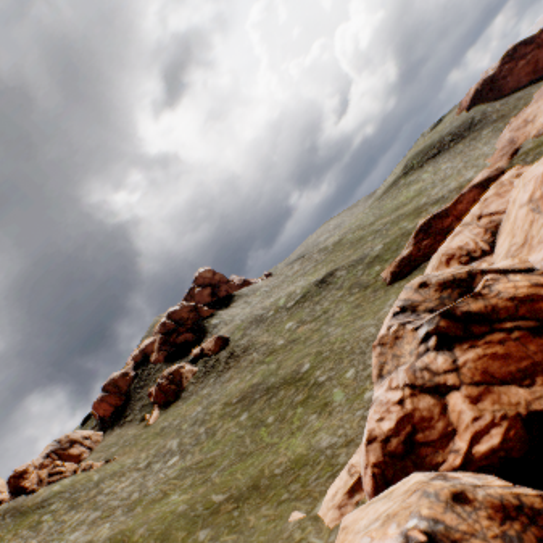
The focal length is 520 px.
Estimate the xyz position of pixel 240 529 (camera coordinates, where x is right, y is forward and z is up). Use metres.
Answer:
(-1.80, 28.67, -15.33)

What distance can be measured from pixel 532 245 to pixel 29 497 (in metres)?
54.5

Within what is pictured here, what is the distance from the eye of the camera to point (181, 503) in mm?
34902

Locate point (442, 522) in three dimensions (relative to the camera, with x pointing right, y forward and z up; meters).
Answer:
(4.78, 13.23, -7.03)

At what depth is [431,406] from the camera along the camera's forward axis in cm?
2186

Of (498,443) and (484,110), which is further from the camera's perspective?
(484,110)

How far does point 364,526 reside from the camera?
15446 millimetres

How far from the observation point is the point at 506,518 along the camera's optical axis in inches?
527

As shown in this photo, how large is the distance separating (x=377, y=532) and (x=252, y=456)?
2354 cm

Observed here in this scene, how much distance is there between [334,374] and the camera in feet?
132

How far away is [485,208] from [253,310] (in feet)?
117

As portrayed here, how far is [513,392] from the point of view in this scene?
2031cm

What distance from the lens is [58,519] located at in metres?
45.3

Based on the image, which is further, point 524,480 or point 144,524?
point 144,524

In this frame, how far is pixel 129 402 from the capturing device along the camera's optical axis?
71.7m

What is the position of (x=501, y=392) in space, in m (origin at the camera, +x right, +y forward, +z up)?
(9.63, 20.41, -5.08)

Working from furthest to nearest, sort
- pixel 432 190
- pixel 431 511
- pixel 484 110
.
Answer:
pixel 484 110 → pixel 432 190 → pixel 431 511

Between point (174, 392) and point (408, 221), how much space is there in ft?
117

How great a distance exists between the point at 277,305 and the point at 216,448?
27338 millimetres

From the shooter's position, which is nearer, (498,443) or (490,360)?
(498,443)

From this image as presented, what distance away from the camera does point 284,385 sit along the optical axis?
4492 centimetres

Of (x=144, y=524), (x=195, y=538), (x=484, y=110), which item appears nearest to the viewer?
(x=195, y=538)

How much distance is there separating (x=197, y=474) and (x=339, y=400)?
43.2 ft
